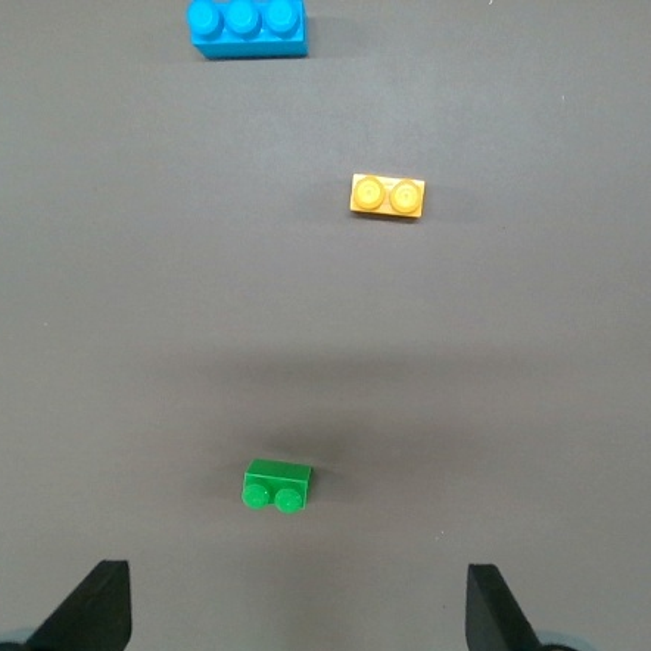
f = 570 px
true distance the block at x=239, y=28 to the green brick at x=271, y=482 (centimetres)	40.1
